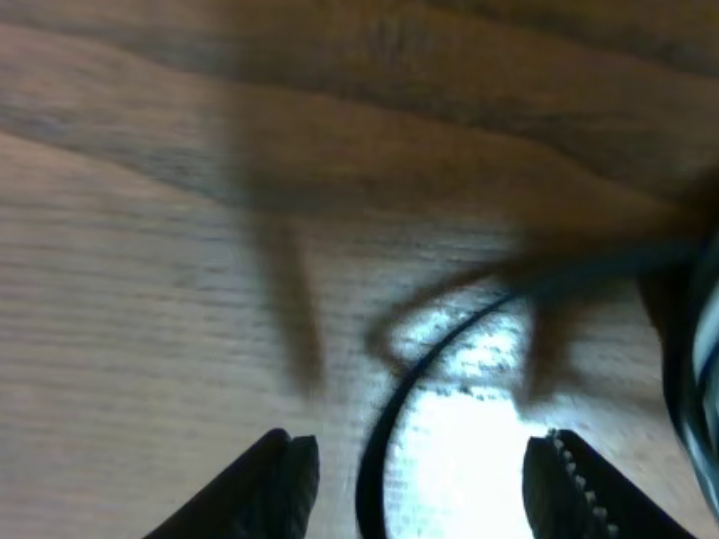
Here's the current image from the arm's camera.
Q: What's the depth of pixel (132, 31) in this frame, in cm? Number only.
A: 8.2
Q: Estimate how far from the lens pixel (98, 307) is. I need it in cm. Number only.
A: 10.5
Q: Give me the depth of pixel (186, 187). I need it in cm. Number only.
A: 9.2
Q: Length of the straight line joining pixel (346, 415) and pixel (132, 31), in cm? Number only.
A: 7.4
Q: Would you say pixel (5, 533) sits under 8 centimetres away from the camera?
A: no
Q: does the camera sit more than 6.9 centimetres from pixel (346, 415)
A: yes
